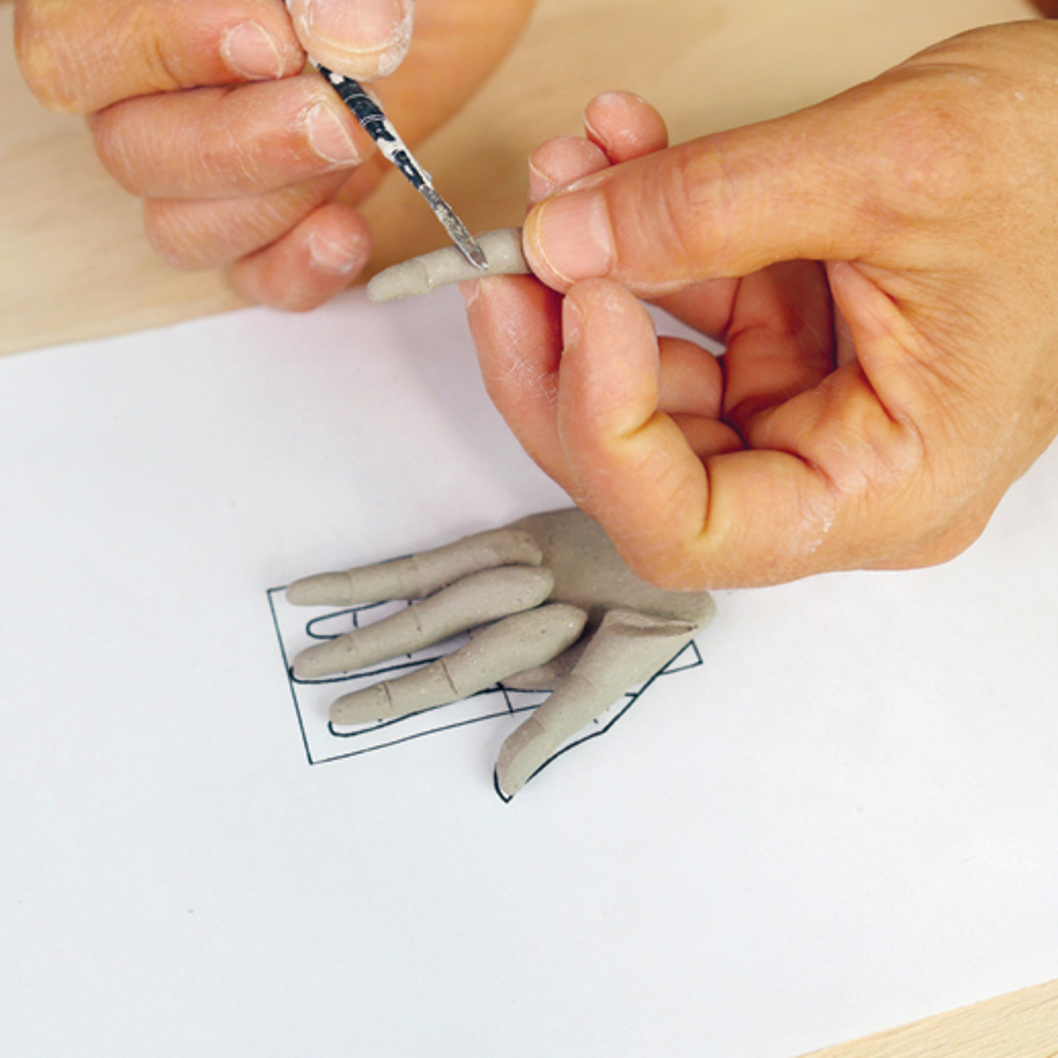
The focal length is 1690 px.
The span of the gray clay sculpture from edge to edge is 2.2 inches.
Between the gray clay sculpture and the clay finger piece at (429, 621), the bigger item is the gray clay sculpture.
